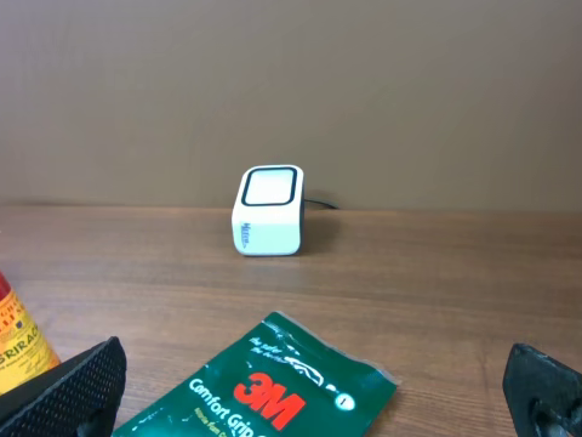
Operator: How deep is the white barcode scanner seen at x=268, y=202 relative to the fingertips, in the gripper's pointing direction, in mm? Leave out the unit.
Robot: 411
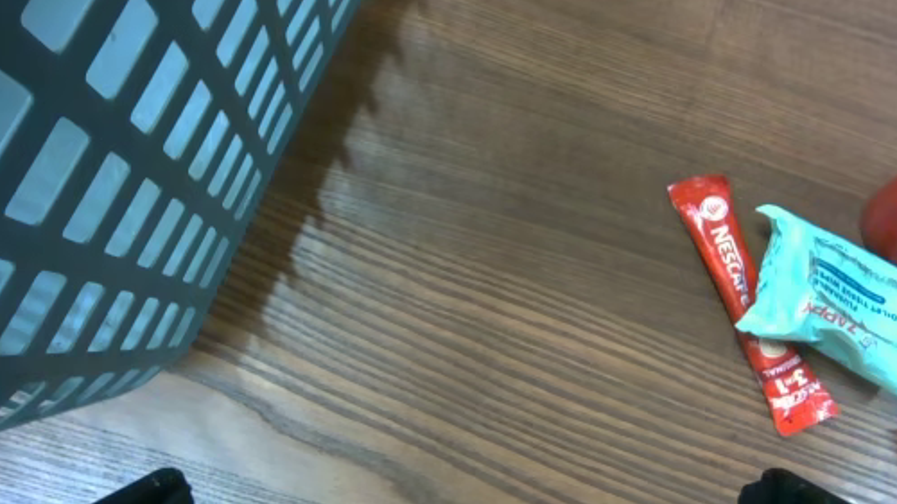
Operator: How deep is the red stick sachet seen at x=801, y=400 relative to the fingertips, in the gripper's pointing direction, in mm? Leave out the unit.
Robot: 189
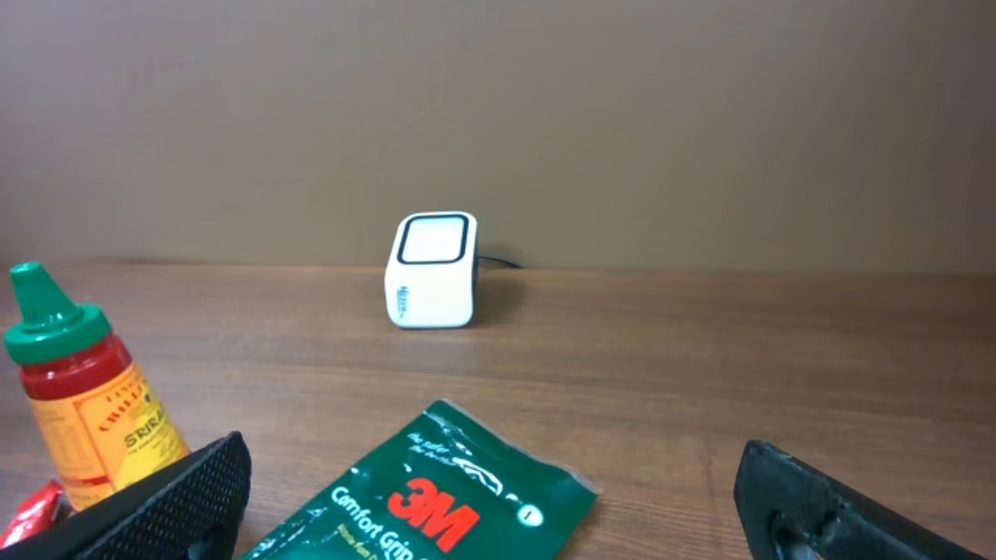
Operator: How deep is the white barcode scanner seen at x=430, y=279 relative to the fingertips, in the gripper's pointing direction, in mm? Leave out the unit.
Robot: 386
